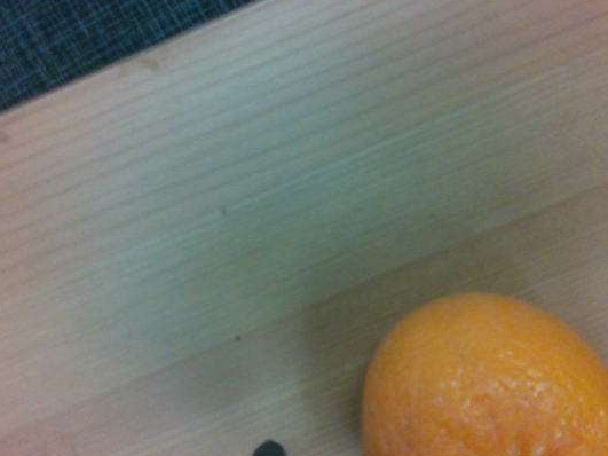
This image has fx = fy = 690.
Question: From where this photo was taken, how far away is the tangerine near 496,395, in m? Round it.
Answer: 0.11

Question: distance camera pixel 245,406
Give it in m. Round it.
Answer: 0.16

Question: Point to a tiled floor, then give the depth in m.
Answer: Not in frame.

